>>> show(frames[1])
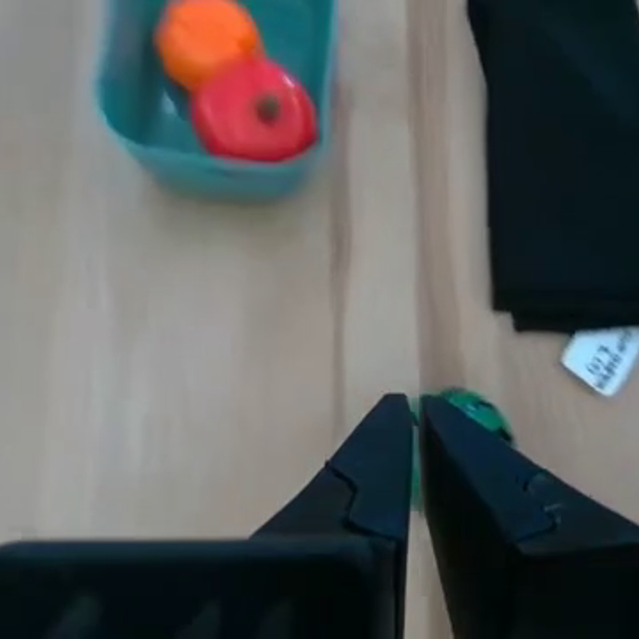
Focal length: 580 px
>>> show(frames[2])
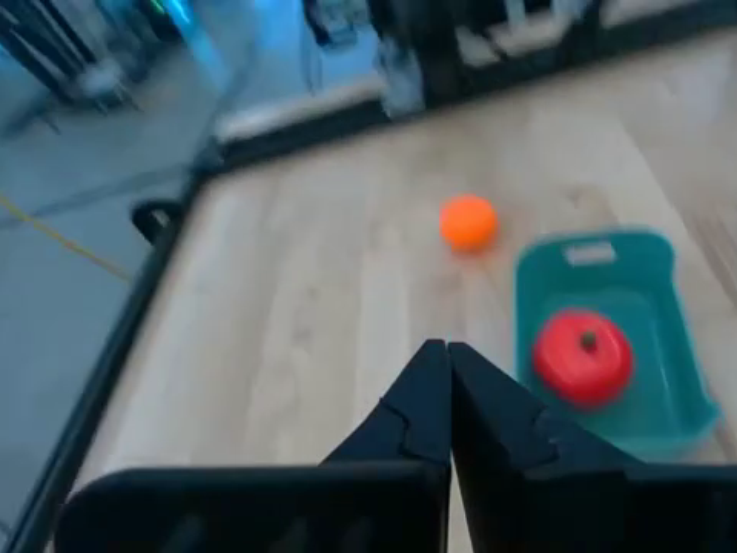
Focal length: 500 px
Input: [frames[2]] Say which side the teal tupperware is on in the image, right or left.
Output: Right.
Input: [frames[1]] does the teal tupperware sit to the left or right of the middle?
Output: Left.
